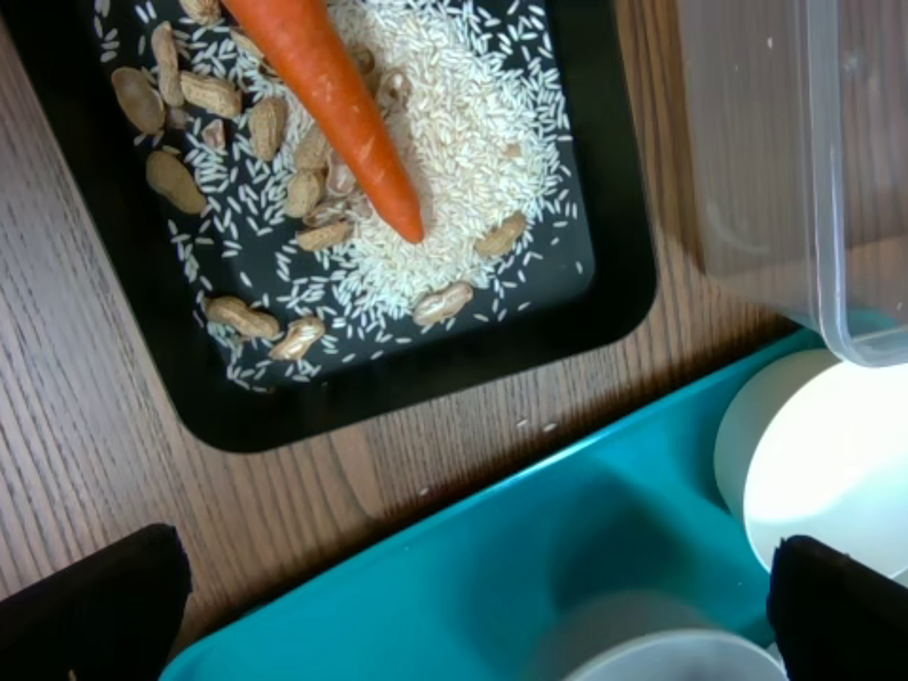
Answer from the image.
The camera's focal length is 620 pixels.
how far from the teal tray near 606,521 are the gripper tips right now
About 9.1 inches

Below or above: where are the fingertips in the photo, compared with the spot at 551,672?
Above

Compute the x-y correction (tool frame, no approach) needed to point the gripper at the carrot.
Left by 1.9 inches / up by 2.3 inches

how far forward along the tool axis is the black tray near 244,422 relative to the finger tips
About 5.2 inches

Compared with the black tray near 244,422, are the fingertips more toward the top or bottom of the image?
Bottom

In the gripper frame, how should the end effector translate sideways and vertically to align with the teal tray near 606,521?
Right by 2.5 inches / down by 5.7 inches

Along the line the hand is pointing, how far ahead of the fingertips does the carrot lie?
About 6.0 inches

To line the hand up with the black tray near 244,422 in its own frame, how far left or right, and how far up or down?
Left by 3.6 inches / down by 2.5 inches

